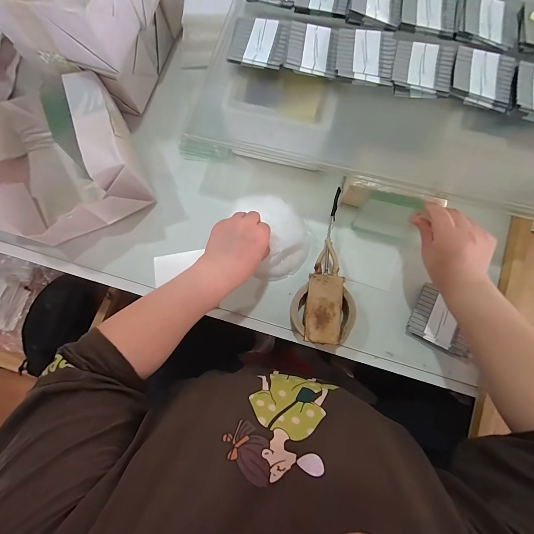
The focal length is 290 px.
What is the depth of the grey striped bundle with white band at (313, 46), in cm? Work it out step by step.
Endpoints: (287, 45), (336, 54)
Physical size ≈ 7.1 cm
Size in the image = √((336 - 287)² + (54 - 45)²) = 50 px
Depth = focal length × physical size / size in the image = 290 × 7.1 / 50 = 41.2 cm
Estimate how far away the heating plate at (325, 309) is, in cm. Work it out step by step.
Endpoints: (328, 274), (320, 344)
Physical size ≈ 10.3 cm
Size in the image = √((328 - 320)² + (344 - 274)²) = 70 px
Depth = focal length × physical size / size in the image = 290 × 10.3 / 70 = 42.7 cm
